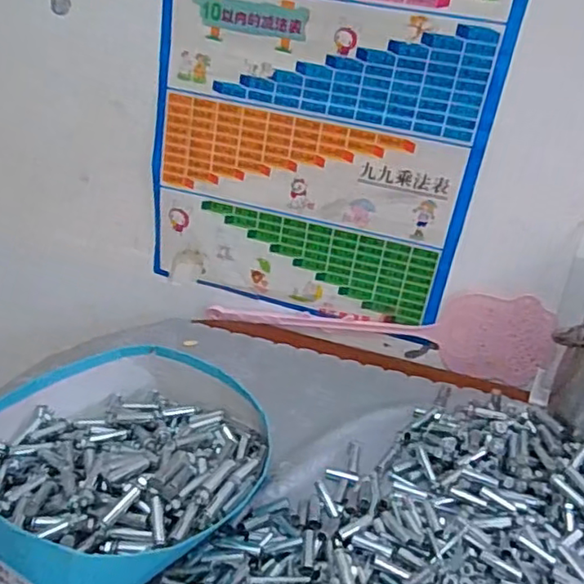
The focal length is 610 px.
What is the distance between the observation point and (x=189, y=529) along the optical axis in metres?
0.50

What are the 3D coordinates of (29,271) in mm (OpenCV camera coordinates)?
(-497, -39, 1135)

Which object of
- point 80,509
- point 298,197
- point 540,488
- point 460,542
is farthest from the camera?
point 298,197

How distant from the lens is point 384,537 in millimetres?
583

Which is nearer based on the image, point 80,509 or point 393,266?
point 80,509

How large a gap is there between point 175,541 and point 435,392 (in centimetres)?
47.7

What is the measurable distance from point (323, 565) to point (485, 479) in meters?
0.23

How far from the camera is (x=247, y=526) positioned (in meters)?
0.59

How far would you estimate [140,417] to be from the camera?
650 mm

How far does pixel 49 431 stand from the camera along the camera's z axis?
0.64 meters

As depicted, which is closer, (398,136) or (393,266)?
(398,136)

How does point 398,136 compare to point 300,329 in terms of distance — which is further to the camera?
point 300,329

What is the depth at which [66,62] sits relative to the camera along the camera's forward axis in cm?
93.4

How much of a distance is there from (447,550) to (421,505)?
0.06 meters

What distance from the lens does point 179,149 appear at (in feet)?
2.98

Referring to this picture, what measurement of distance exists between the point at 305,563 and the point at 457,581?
150 mm

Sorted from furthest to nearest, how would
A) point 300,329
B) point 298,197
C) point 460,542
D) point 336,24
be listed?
point 300,329 > point 298,197 > point 336,24 > point 460,542

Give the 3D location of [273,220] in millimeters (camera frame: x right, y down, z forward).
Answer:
(-29, -106, 912)

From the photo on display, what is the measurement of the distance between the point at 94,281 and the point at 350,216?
0.50 metres

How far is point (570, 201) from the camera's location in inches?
32.02

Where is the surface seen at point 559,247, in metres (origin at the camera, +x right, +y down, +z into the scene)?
(0.359, -0.059, 0.828)

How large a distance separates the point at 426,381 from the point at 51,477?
53.1 cm

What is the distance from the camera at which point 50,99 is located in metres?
0.98
